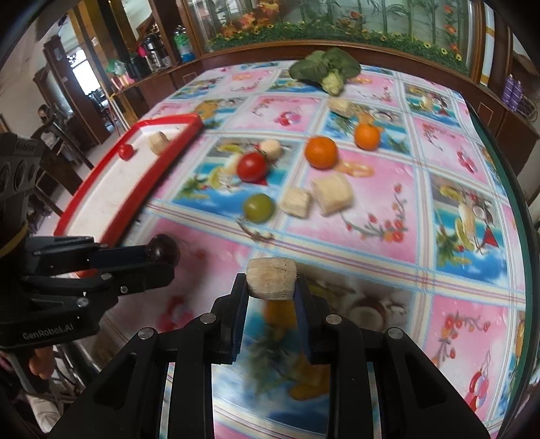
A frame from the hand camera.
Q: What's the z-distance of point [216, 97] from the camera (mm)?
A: Around 385 millimeters
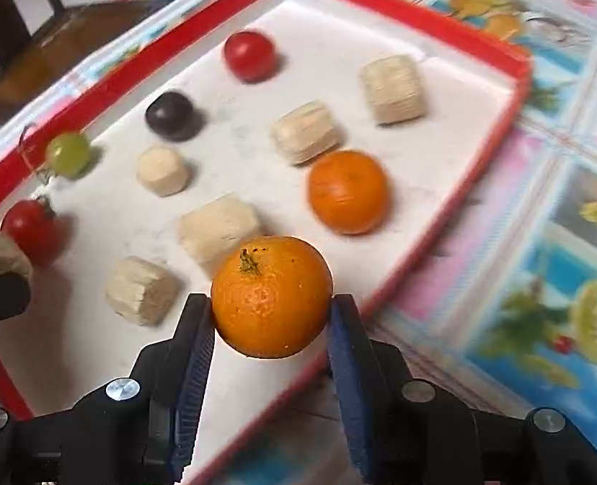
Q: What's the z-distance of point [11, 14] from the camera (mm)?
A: Around 740 millimeters
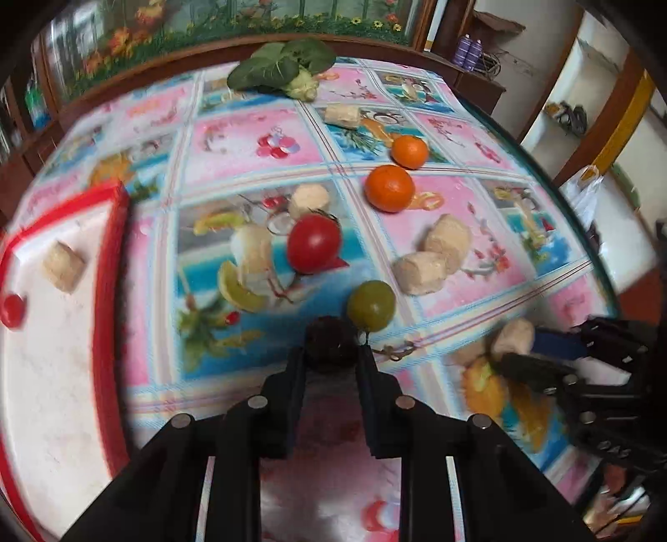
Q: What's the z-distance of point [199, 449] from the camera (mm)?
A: Around 60 millimeters
